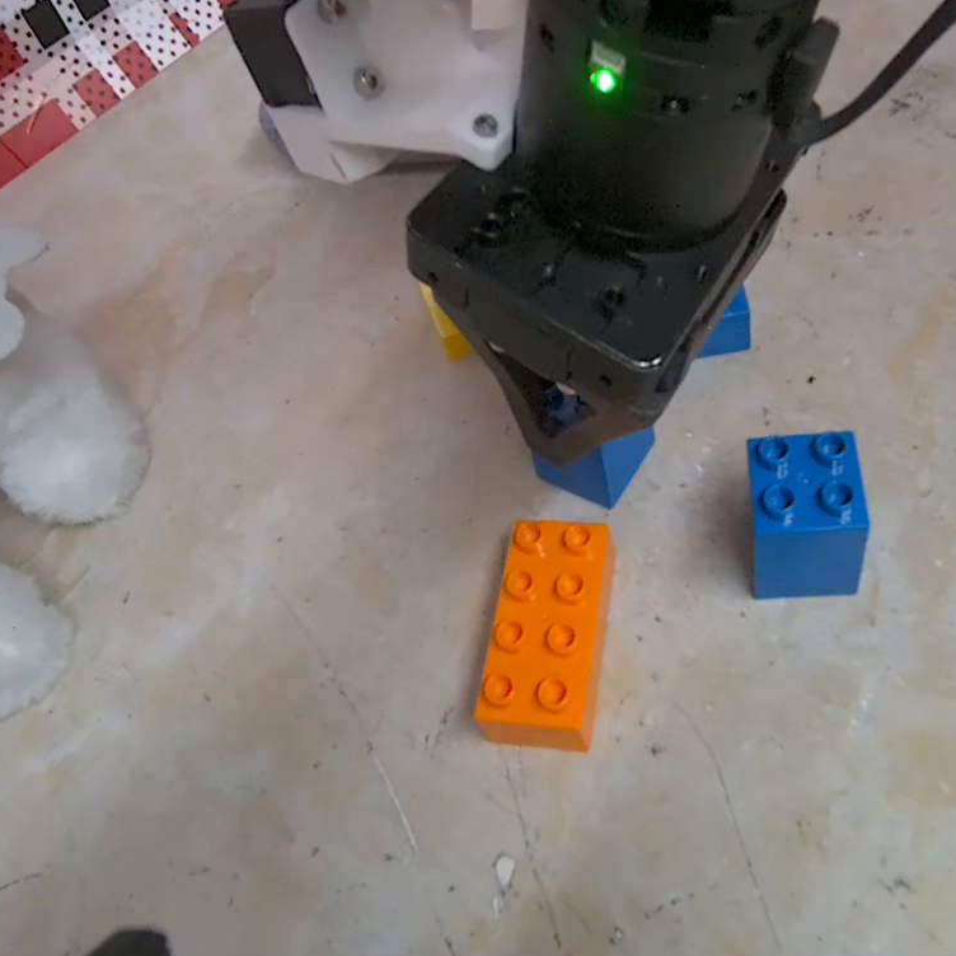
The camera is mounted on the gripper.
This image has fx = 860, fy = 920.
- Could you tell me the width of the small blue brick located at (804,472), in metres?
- About 0.032 m, judging by the image.
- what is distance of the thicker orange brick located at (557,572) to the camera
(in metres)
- About 0.267 m.
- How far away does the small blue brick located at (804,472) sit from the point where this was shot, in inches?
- It's roughly 9.8 in from the lens.
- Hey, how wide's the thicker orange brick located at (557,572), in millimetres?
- About 33 mm, judging by the image.
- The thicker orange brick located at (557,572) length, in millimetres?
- Approximately 65 mm.
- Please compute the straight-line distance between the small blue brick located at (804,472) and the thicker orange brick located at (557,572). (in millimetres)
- Approximately 80 mm.
